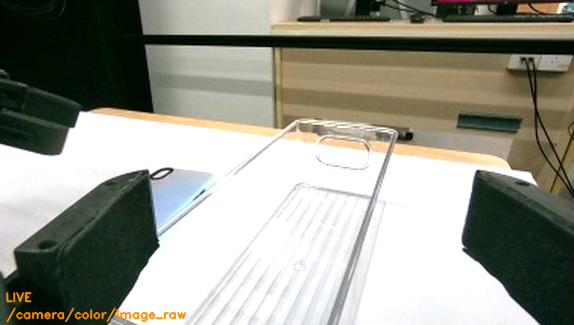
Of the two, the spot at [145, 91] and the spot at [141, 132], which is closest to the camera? The spot at [141, 132]
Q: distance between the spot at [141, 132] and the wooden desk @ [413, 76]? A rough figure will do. ~4 ft
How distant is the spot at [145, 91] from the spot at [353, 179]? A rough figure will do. ~5 ft
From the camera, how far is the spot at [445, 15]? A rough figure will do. ~5 ft
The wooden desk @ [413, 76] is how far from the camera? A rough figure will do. ~4 ft
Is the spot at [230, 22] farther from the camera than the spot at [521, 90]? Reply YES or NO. YES
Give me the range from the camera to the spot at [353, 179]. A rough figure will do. ~1 ft
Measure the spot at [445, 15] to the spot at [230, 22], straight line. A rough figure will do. ~3 ft
